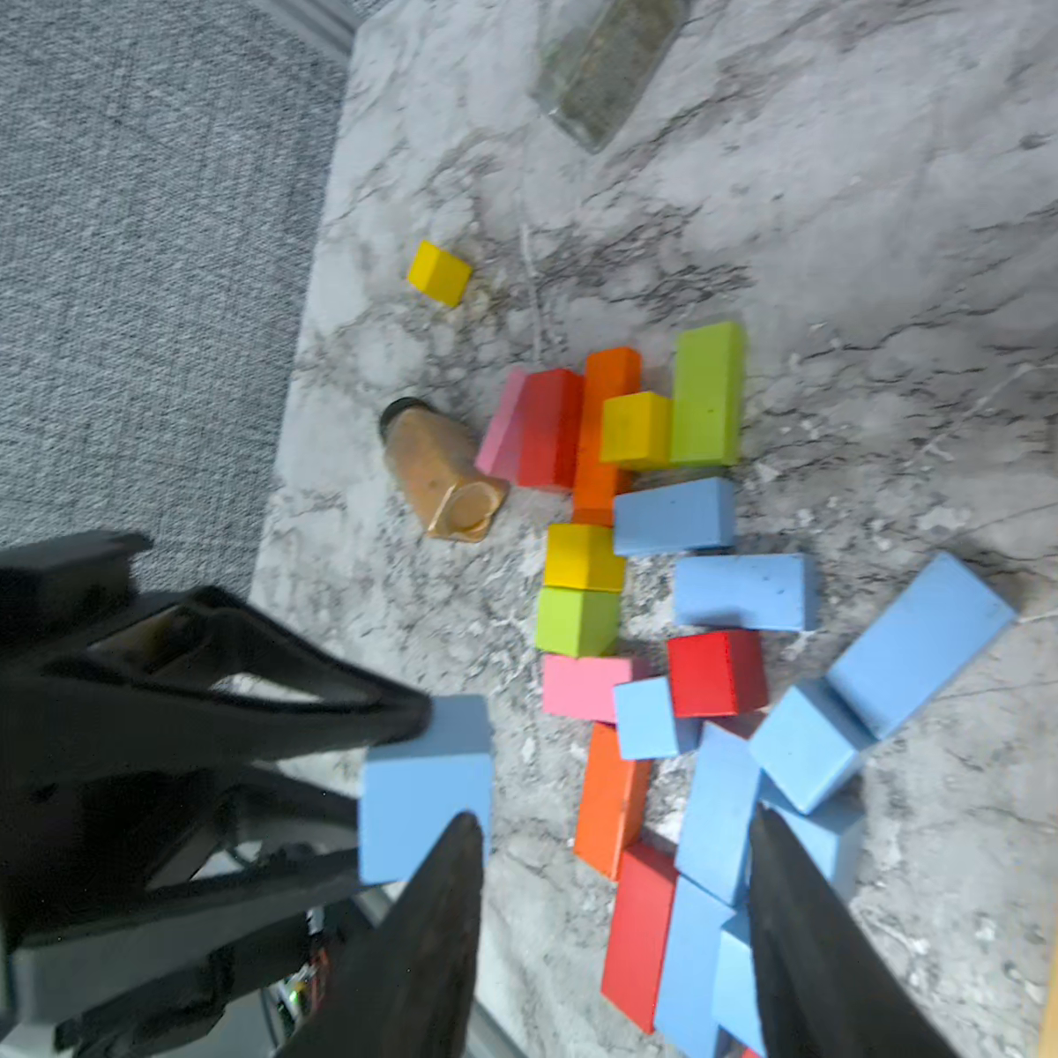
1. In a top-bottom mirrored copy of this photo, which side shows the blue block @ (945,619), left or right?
Right.
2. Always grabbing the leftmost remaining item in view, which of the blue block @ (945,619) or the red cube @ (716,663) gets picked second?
The blue block.
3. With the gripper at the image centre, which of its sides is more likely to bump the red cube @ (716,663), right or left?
Right.
